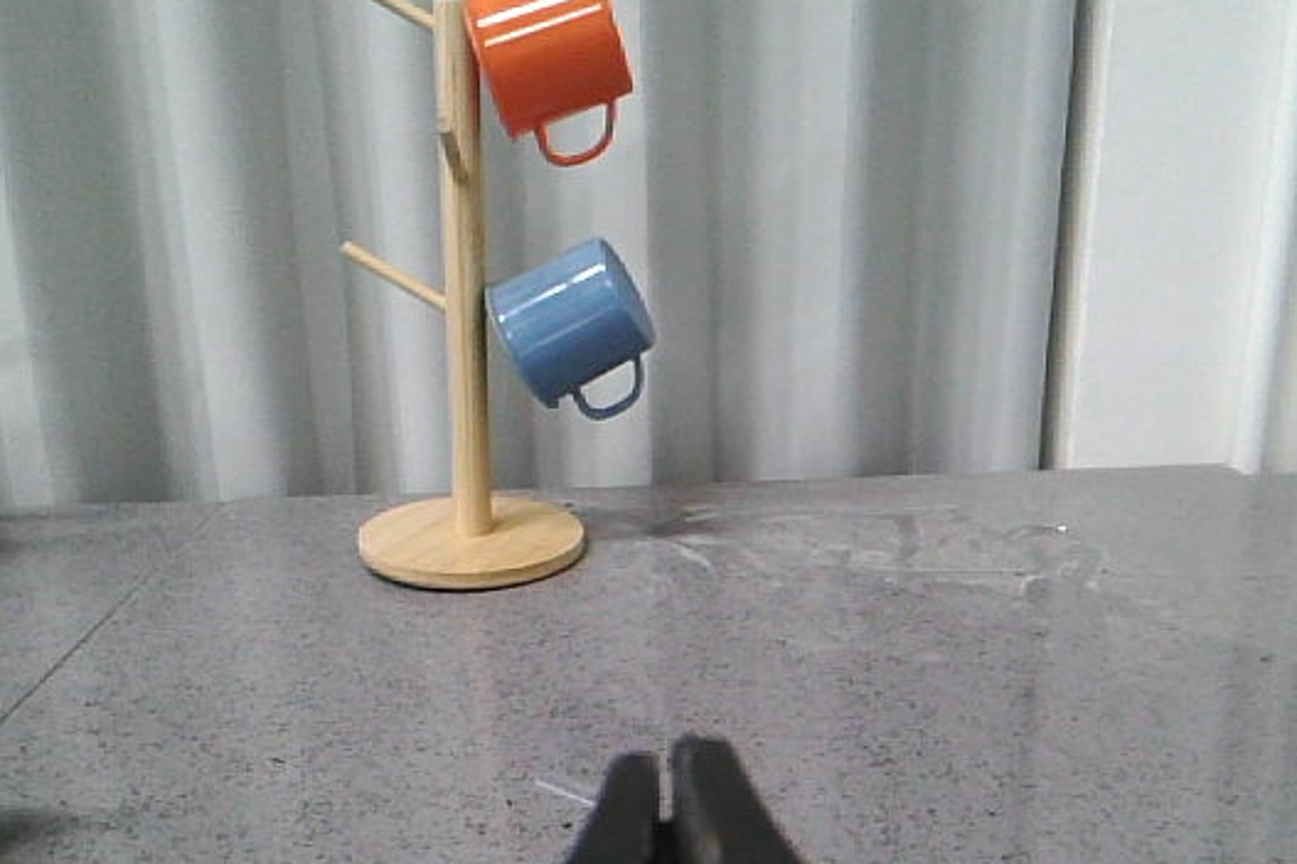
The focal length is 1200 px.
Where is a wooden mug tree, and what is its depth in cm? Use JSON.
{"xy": [466, 540], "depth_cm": 64.8}
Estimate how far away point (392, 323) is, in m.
0.77
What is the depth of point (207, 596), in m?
0.62
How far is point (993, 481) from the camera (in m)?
0.81
